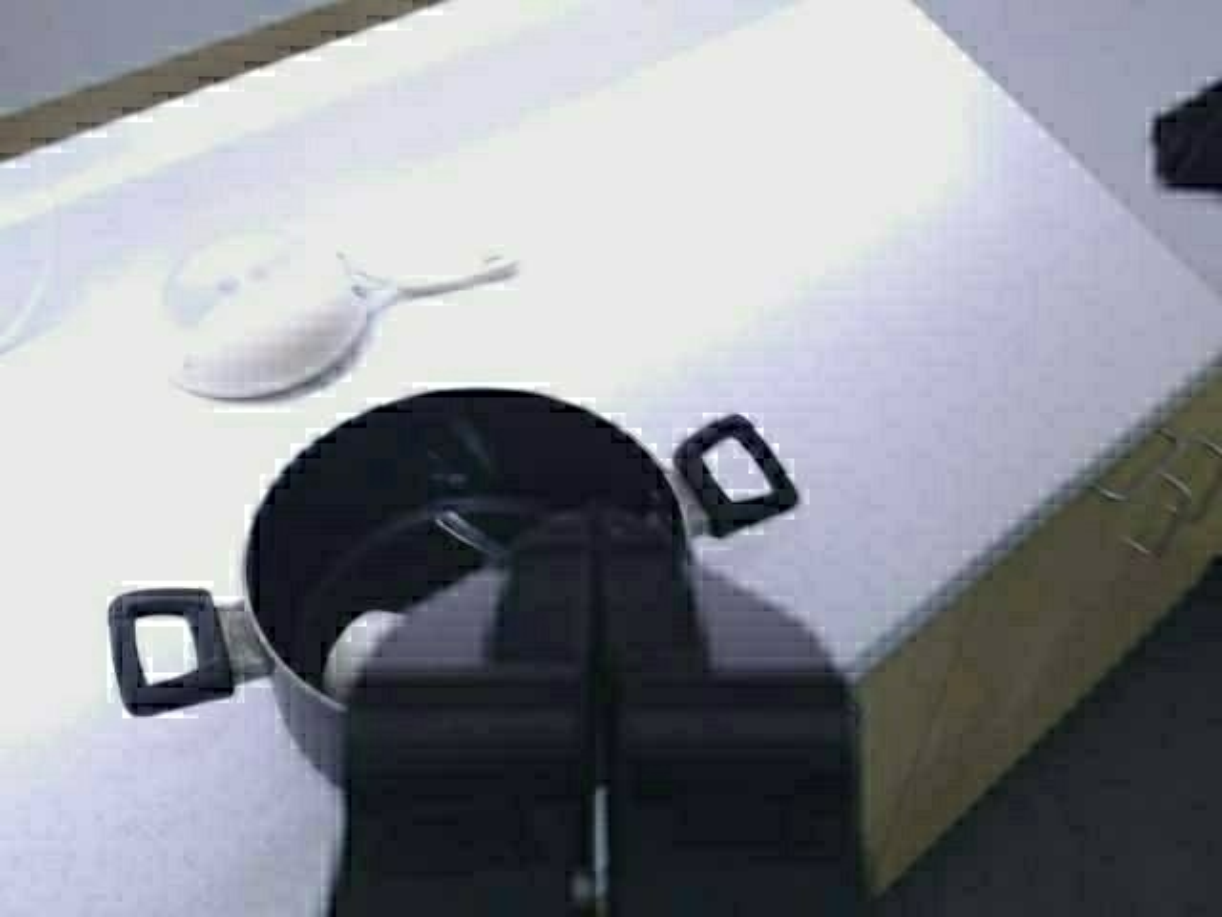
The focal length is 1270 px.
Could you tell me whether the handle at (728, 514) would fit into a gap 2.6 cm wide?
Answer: nope
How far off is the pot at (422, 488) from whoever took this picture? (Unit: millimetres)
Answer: 745 mm
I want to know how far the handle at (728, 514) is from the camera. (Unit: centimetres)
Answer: 66.8 cm
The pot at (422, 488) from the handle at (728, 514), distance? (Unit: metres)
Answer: 0.190 m
